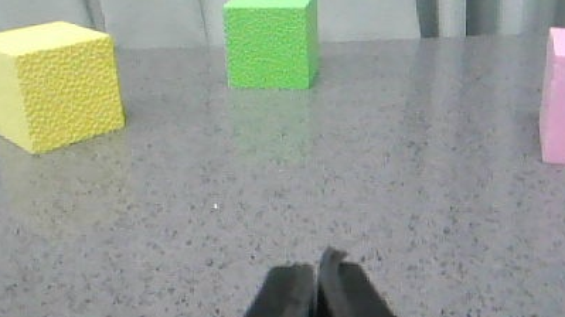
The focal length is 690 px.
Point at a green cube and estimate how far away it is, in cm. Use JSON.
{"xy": [271, 24], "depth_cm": 49.2}
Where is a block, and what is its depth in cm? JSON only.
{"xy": [47, 74], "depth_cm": 40.4}
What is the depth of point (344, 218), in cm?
32.5
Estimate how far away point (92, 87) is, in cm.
42.6
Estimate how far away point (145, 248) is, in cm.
30.8
